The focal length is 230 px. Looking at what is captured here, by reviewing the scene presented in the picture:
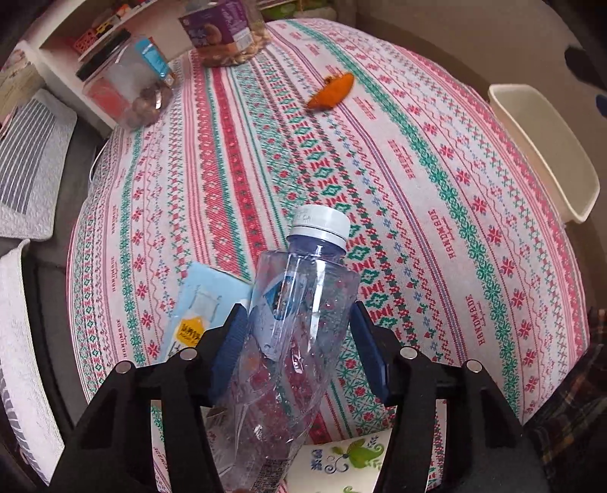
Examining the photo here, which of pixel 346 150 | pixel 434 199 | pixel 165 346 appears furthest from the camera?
pixel 346 150

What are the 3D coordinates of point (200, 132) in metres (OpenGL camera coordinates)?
(-0.115, 0.139, -0.231)

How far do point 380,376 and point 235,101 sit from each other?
0.299 metres

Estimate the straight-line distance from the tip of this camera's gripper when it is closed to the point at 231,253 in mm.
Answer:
82

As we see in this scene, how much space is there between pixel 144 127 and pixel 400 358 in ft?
1.361

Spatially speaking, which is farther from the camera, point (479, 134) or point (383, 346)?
point (479, 134)

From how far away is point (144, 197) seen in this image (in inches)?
8.62

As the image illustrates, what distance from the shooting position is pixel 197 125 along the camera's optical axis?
23.7cm

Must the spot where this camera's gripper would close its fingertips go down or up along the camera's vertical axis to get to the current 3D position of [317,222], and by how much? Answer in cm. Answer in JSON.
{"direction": "up", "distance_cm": 4.8}

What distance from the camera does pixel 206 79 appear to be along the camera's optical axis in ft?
0.869

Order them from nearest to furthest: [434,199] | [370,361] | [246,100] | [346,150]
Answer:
1. [370,361]
2. [434,199]
3. [346,150]
4. [246,100]

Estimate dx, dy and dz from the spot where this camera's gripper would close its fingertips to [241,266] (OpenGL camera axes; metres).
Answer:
(-0.044, 0.023, -0.048)

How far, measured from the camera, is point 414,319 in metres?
0.144

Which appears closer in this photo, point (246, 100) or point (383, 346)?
point (383, 346)

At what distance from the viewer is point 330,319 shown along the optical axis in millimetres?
106

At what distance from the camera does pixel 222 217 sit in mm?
193

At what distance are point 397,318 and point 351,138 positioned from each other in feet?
0.508

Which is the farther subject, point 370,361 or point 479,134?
point 479,134

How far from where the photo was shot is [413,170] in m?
0.173

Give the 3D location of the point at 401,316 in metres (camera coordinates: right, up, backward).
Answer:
(0.071, -0.045, -0.147)

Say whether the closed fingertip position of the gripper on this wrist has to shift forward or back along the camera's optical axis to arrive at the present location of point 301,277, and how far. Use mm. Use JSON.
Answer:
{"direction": "back", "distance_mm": 27}

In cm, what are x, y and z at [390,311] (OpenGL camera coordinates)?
(6.3, -4.2, -15.0)

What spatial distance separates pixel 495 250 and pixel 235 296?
0.662ft

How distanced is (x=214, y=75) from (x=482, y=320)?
17.35 inches

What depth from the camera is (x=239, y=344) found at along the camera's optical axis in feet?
0.328

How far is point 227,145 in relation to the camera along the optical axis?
0.215 metres

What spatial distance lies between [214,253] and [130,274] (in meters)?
0.108
